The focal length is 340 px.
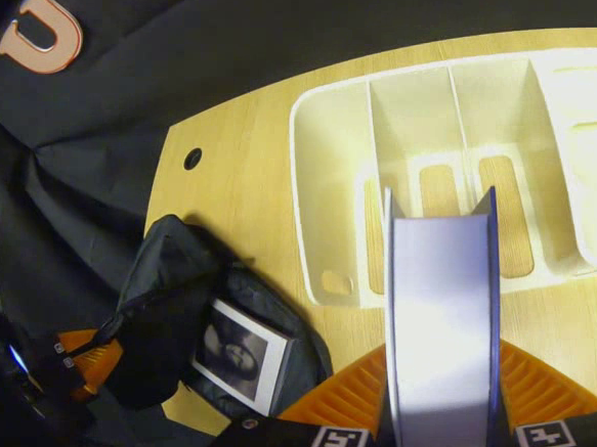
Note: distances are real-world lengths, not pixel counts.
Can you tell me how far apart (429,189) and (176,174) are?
560 mm

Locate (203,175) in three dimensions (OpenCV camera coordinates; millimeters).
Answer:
(-206, -105, 661)

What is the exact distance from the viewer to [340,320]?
43.0 cm

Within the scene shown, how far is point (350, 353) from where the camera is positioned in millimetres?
411

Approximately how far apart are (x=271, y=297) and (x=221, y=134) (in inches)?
15.99

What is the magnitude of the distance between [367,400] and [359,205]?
37.8 cm

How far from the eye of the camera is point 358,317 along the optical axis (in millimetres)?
417

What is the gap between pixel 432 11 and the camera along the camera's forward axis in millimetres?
395

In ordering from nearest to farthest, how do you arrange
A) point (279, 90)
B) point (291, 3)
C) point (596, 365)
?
point (596, 365)
point (291, 3)
point (279, 90)

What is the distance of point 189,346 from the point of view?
49.6cm

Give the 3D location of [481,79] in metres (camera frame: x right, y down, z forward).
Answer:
(0.170, -0.168, 0.260)

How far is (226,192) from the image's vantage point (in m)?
0.608

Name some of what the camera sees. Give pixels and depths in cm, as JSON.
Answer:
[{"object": "blue-covered book", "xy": [440, 343], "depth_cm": 9.5}, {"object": "white bookshelf", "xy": [471, 158], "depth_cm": 38.7}, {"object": "bag", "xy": [169, 312], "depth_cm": 44.9}]

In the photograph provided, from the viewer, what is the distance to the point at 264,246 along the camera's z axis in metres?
0.529

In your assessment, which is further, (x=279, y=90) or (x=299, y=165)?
(x=279, y=90)

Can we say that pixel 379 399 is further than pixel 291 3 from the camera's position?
No

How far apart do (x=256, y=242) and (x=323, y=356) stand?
22.6 centimetres

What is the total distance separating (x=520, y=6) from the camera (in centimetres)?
32.6
